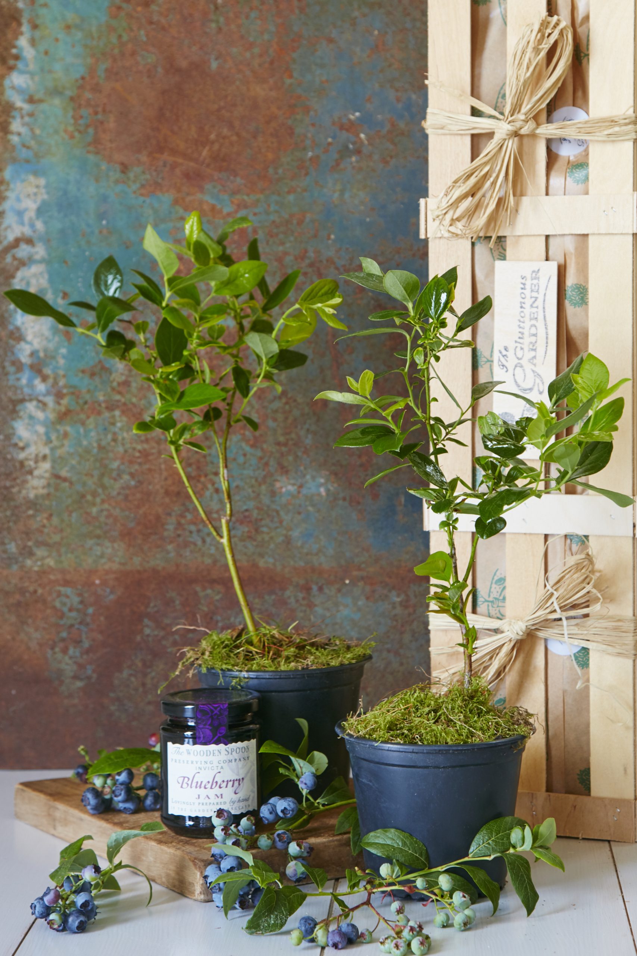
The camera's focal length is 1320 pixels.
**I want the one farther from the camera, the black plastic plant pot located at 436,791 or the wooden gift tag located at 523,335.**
wooden gift tag

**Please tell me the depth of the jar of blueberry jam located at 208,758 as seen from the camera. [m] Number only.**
0.865

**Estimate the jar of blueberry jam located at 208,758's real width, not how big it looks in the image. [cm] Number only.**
6.2

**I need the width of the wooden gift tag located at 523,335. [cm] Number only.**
4.5

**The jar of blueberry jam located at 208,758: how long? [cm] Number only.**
9.8

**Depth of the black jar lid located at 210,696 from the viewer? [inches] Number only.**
35.4

